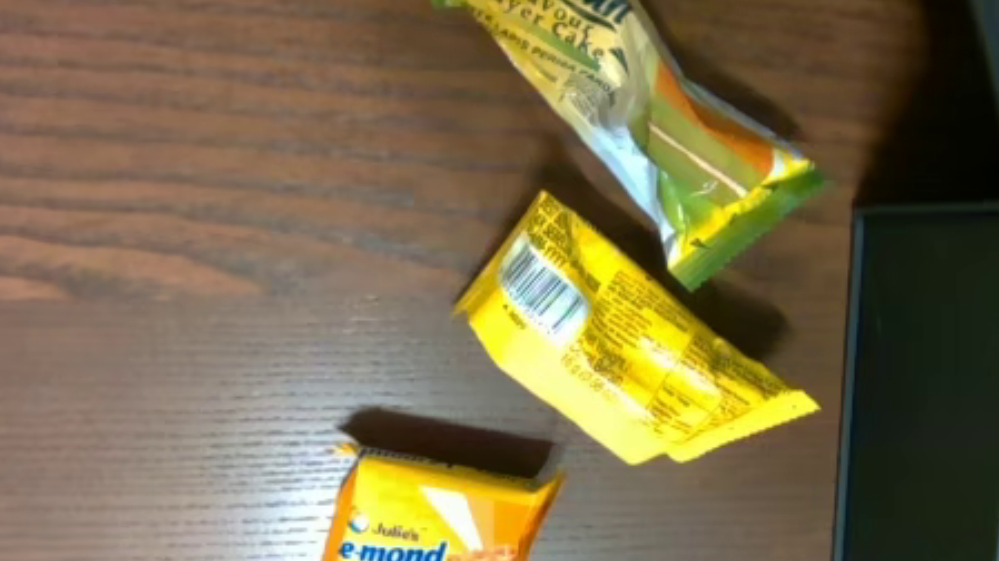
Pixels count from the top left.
Operator: With the gripper camera fixed, should the green packet seen at (713, 172) be shifted right or left to centre it horizontally?
Robot: Left
Operator: For moving the green packet seen at (713, 172) to the yellow snack packet seen at (584, 328), state the direction in the image: up or down.
Robot: Down
Operator: Is the yellow snack packet seen at (584, 328) narrower than a width of 2 cm? (yes/no)
Robot: No
